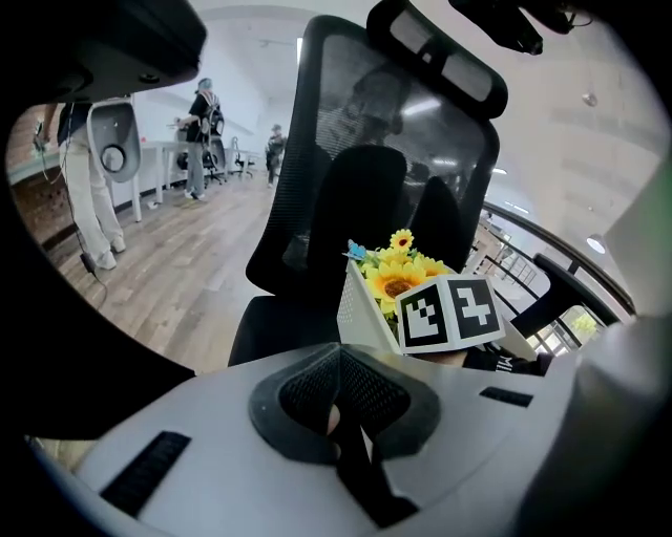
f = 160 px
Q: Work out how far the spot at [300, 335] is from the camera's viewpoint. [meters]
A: Maybe 0.243 m.
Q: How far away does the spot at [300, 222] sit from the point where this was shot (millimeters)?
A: Estimated at 218 mm.
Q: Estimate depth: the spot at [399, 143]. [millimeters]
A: 214 mm, roughly.
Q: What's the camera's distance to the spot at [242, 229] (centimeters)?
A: Maybe 135.4 cm.
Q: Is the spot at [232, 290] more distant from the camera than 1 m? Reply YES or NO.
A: NO
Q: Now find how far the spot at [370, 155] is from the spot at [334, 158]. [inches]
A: Close to 2.3 in.
